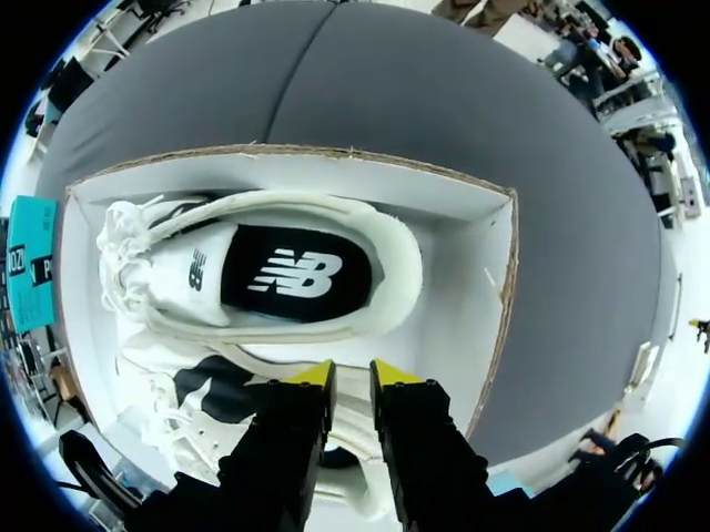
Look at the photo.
> Q: distance between the spot at pixel (332, 112) and the back shoe near (201, 392)?
1: 26.0 centimetres
2: 8.6 centimetres
3: 14.9 centimetres
4: 45.4 centimetres
1
> hey which is further back, the spot at pixel (526, 159) or the back shoe near (201, 392)
1: the back shoe near (201, 392)
2: the spot at pixel (526, 159)
2
> Compute the depth of the spot at pixel (220, 274) in camera coordinates.
1: 4.7 centimetres
2: 2.2 centimetres
3: 21.4 centimetres
4: 10.0 centimetres
4
> Which would the camera see as farther away: the spot at pixel (401, 200) or the spot at pixel (281, 79)?
1: the spot at pixel (401, 200)
2: the spot at pixel (281, 79)
2
